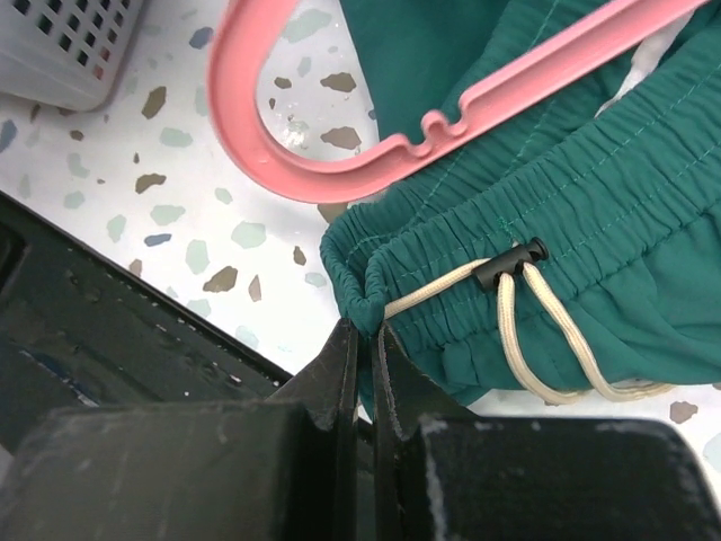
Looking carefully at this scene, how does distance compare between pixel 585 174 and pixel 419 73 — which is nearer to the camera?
pixel 585 174

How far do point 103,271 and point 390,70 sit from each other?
0.187 meters

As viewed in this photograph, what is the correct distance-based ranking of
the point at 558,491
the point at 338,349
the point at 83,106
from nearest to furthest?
the point at 558,491, the point at 338,349, the point at 83,106

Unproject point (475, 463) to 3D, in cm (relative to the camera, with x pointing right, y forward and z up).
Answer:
(0.7, 3.1, -1.3)

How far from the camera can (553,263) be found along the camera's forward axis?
0.490 feet

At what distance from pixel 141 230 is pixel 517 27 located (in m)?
0.210

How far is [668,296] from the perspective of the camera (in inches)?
5.63

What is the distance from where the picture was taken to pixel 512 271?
14.7 cm

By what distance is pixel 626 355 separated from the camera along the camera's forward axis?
0.485 feet

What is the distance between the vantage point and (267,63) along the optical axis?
0.240m

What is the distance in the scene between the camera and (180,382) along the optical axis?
226mm

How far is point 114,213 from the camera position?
0.249 metres

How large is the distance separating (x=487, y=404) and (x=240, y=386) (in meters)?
0.119

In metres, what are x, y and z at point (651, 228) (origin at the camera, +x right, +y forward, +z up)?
(0.091, 0.142, 0.016)

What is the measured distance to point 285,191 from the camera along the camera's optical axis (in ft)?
0.510

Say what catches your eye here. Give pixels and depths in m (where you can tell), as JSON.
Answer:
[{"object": "cream drawstring", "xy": [428, 293], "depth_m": 0.153}, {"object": "salmon-pink hanger", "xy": [327, 184]}]

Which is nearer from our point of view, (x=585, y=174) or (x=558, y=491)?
(x=558, y=491)

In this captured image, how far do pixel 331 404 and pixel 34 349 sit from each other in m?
0.244
